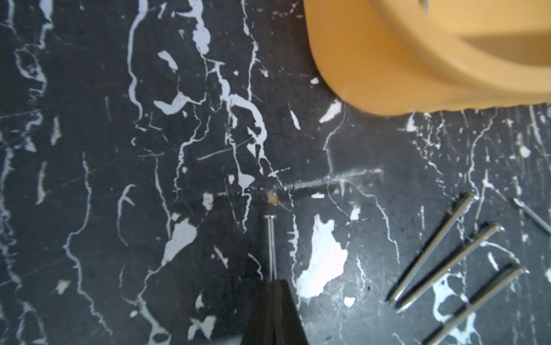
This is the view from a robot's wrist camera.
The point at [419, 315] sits 4.5 inches from the camera.
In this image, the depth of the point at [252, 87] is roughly 4.1 inches.
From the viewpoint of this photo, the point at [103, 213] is 3.8 inches away.
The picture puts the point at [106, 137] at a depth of 3.8 inches.
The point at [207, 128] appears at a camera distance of 4.0 inches.
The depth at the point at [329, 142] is 4.3 inches.
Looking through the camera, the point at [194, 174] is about 4.0 inches away.
